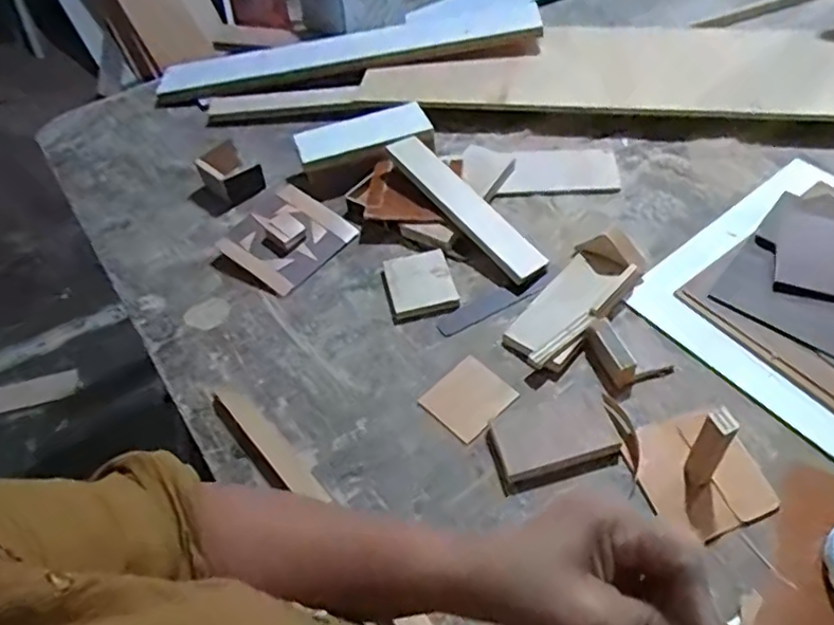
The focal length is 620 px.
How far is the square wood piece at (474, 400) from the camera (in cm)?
59.9
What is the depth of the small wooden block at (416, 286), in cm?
67.9
